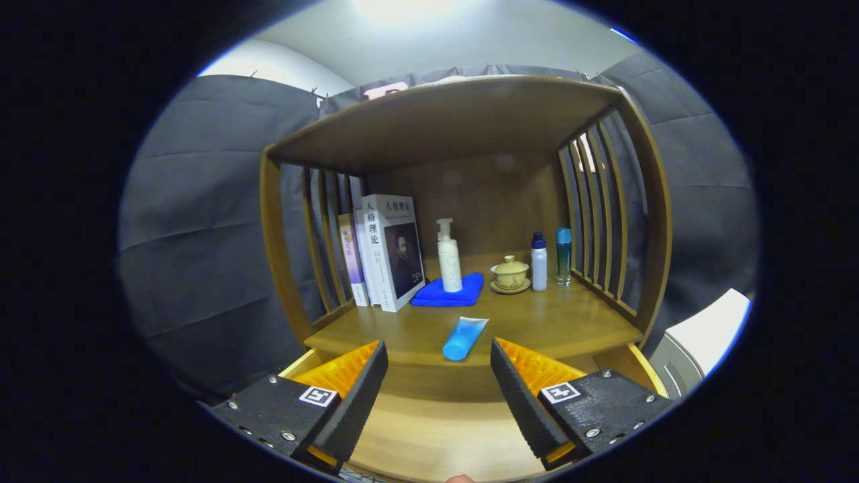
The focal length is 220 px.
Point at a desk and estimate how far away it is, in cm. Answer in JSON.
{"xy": [537, 322], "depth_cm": 31.2}
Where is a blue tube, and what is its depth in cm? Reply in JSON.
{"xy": [464, 338], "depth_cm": 26.2}
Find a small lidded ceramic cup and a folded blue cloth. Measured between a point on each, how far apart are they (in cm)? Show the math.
Small lidded ceramic cup: pixel (510, 274), depth ≈ 42.6 cm
Folded blue cloth: pixel (447, 298), depth ≈ 43.7 cm
Offset in the image plane ≈ 13.9 cm
Depth offset = 43.7 − 42.6 = 1.1 cm
Straight-line distance = √(offset in the image plane² + depth offset²) = √(13.9² + 1.1²) = 13.9 cm
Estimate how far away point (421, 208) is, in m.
0.574
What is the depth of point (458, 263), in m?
0.482
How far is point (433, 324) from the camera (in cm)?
36.5
